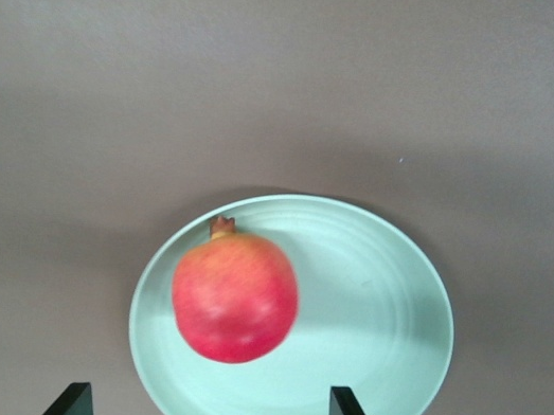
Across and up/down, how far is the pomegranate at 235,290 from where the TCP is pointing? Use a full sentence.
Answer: To face the pomegranate at 235,290 head-on, the hand should translate 0.008 metres right and 0.025 metres up.
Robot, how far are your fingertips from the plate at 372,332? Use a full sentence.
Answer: The distance separating the plate at 372,332 from the fingertips is 0.179 metres.
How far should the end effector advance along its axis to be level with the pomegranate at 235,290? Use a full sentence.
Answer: The pomegranate at 235,290 lies ahead of the gripper tips, along the gripper axis, by 0.074 metres.
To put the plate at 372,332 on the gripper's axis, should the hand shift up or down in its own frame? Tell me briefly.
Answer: Shift down.
